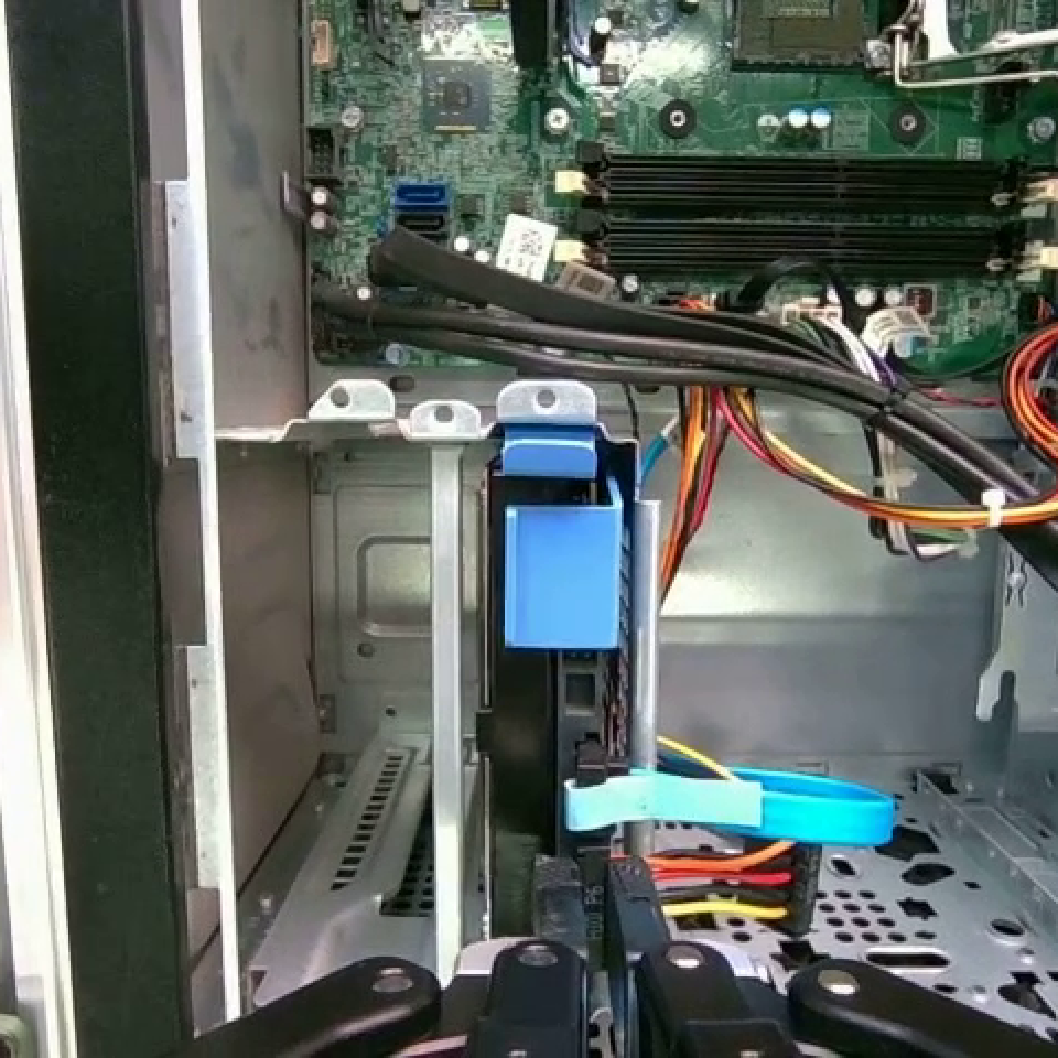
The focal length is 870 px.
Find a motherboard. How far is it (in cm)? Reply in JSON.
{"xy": [635, 148], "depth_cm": 28.1}
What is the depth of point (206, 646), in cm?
15.0
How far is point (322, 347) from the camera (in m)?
0.286
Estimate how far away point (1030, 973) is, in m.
0.213
